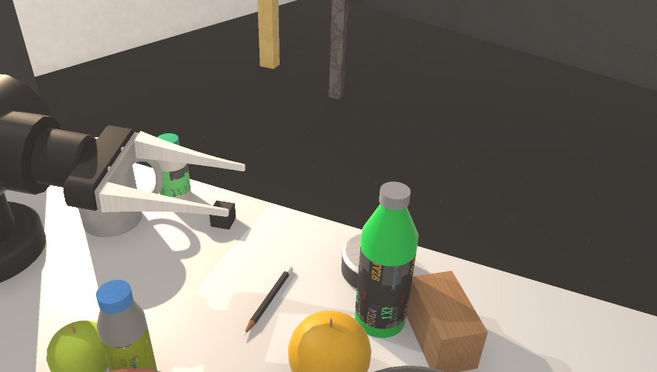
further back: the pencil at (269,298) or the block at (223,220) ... The block.
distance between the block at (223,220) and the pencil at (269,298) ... 15.6 centimetres.
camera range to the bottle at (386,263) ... 57.0 centimetres.
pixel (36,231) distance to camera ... 71.5 centimetres.
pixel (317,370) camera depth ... 52.8 centimetres.
